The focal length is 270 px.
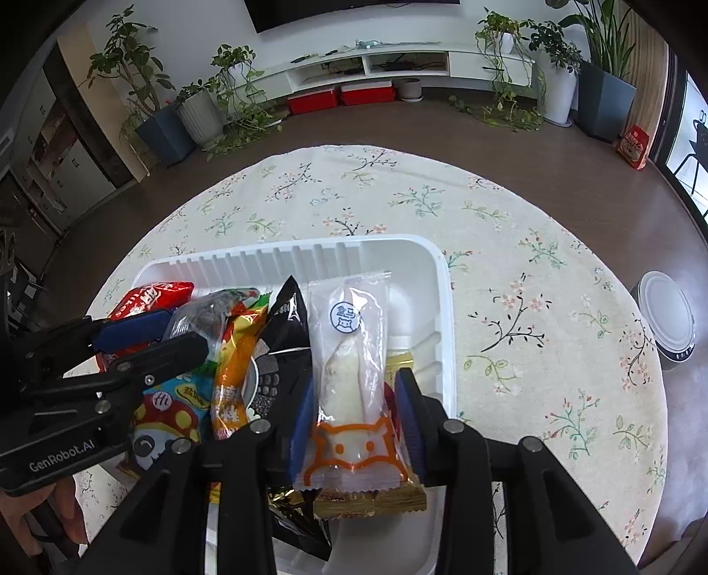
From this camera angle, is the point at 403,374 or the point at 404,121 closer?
the point at 403,374

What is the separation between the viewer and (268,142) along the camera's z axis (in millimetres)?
1408

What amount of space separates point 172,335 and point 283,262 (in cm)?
9.1

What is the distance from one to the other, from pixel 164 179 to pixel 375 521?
8.188 ft

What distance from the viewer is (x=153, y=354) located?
9.6 cm

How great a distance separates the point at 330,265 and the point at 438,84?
2009mm

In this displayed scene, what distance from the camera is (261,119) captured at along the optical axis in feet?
4.704

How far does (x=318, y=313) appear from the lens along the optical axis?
0.137m

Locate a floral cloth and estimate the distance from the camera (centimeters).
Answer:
(531, 274), 16.6 centimeters

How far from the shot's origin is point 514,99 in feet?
3.385

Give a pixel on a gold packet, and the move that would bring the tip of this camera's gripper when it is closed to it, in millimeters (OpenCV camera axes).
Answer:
(376, 500), offset (9, 50, -30)

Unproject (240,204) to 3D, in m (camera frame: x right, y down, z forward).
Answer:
(-0.127, -0.115, 0.267)

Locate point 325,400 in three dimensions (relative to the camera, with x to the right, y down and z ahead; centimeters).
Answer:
(-1.3, 4.0, 11.2)

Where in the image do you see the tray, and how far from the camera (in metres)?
(310,243), 0.176 metres

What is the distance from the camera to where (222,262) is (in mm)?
193

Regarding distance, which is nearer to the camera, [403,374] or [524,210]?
[403,374]

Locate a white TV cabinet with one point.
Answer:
[398,67]

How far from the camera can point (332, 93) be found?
1.406 metres

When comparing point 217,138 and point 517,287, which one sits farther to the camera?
point 217,138

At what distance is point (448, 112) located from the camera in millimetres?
1232

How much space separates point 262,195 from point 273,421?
251 millimetres
